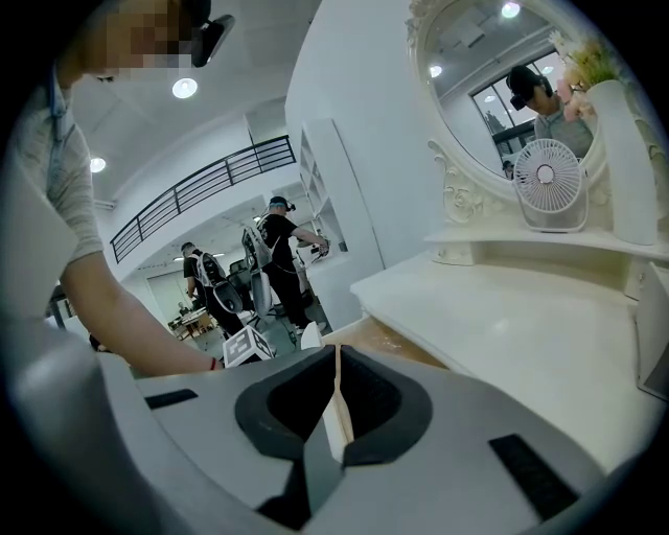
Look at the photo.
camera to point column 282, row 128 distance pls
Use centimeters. 306.5 cm.
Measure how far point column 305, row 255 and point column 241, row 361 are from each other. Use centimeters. approx 252.6 cm
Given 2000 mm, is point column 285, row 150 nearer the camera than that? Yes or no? no
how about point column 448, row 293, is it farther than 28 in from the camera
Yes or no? no
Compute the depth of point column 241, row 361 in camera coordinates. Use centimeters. The camera is 20.2 cm from point column 241, row 361.
